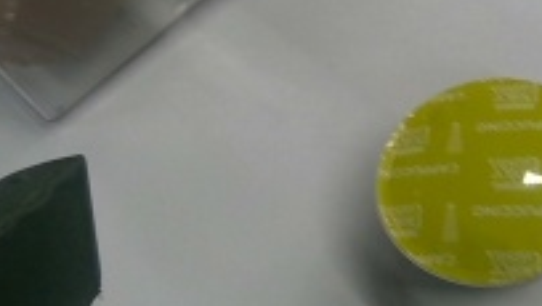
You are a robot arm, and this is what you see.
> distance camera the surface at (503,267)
~11.7 centimetres
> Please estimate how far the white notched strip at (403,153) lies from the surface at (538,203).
The camera can't see the white notched strip from here.
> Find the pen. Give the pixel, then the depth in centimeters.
I don't see the pen anywhere in the frame.
